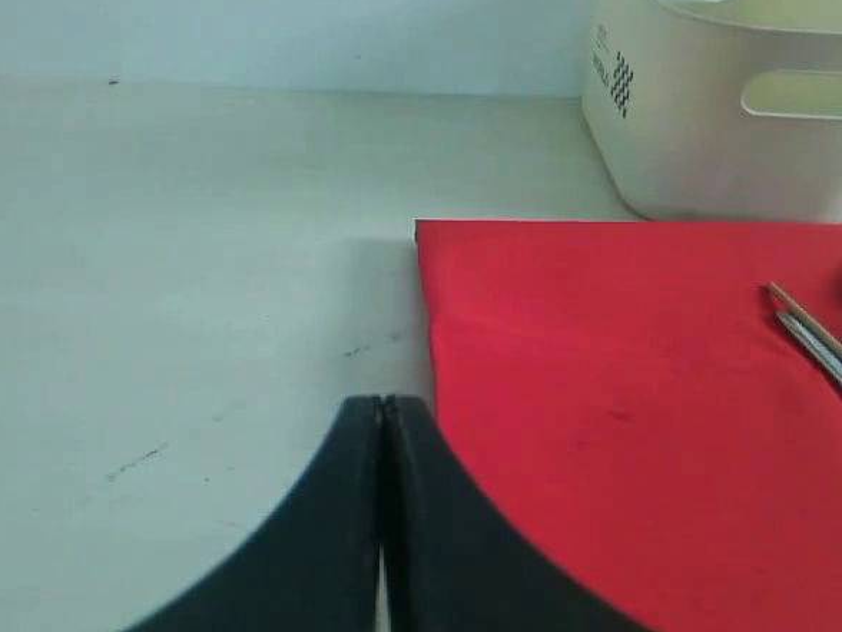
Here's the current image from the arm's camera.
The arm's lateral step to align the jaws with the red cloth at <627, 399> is 5 in right.
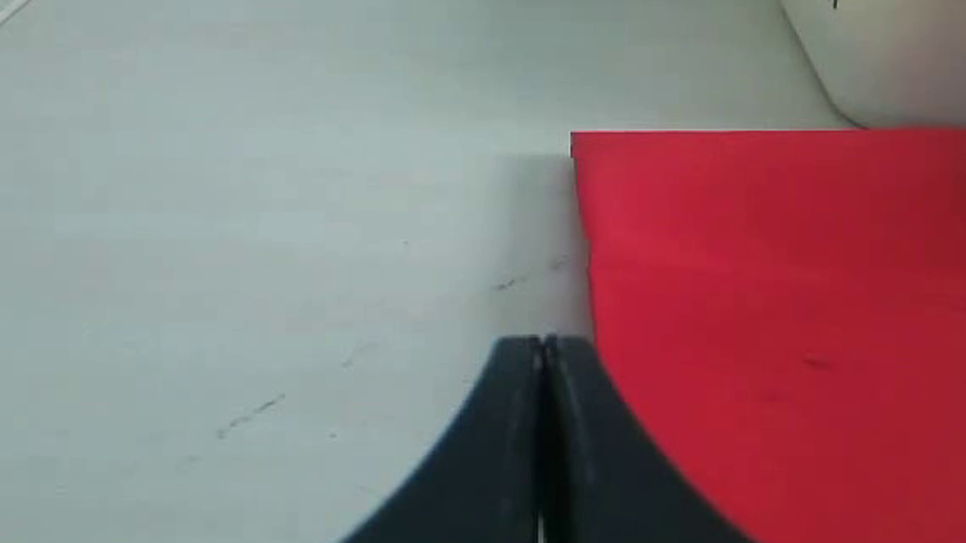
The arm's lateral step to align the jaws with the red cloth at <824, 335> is 5 in right.
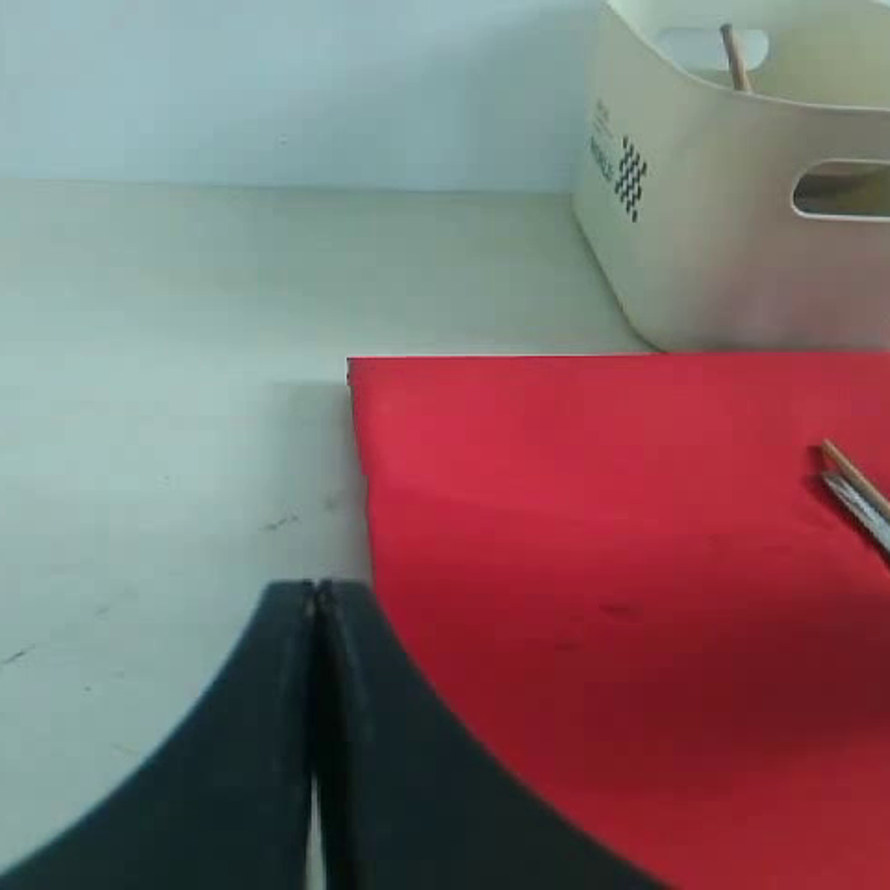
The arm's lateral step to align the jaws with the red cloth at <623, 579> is 5 in right.
